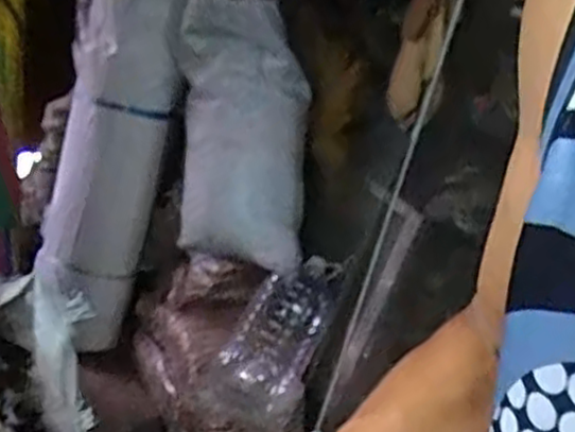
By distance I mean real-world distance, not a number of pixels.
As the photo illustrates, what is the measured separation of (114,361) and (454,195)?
3.328 feet

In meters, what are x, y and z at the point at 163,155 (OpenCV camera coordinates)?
(-0.354, -0.173, 2.213)

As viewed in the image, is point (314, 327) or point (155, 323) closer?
point (314, 327)

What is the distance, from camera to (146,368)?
6.821ft

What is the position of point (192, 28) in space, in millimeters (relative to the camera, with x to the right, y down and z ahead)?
(-233, -460, 1907)

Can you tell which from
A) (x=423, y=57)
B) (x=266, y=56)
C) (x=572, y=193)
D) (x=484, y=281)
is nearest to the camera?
(x=572, y=193)

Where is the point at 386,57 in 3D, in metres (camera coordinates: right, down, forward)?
(0.274, -0.437, 2.164)

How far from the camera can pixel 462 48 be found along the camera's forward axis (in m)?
1.574

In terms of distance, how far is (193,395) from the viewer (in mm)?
1758

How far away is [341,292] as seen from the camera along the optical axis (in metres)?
1.931

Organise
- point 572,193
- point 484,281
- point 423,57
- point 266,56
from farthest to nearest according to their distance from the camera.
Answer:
point 266,56 → point 423,57 → point 484,281 → point 572,193

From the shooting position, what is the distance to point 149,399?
6.609 feet

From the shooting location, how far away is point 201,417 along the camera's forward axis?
1.700 metres

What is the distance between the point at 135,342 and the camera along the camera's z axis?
212.9cm

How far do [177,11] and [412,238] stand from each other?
812 millimetres

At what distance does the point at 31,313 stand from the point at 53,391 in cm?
16.1

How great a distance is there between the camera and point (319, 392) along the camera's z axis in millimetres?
1843

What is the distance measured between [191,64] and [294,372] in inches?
32.26

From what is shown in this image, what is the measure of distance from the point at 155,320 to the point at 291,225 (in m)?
0.451

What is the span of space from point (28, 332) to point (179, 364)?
89.3 cm

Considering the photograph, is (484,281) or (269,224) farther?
(269,224)

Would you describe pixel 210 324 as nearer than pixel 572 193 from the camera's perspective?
No

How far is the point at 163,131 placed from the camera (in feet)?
7.162
